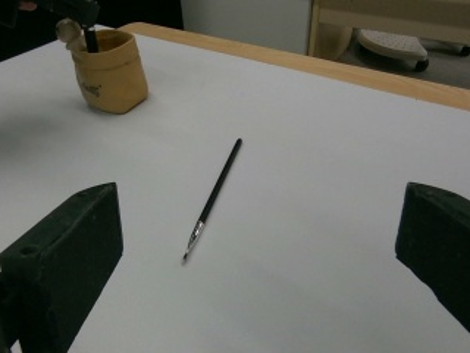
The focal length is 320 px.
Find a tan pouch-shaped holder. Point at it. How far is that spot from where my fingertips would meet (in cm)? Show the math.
Where the fingertips would meet: at (255, 194), depth ≈ 11.2 cm
Tan pouch-shaped holder: at (107, 69), depth ≈ 35.1 cm
Forward = object depth - fingertip depth = 35.1 - 11.2 = 23.9 cm
Right of the fingertips ≈ -14.3 cm
Down from the fingertips ≈ -12.4 cm
Straight-line distance = sqrt(forward^2 + right^2 + down^2) = sqrt(23.9^2 + (-14.3)^2 + (-12.4)^2) = 30.5 cm
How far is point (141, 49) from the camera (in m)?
0.538
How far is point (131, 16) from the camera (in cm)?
133.4
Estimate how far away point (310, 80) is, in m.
0.423
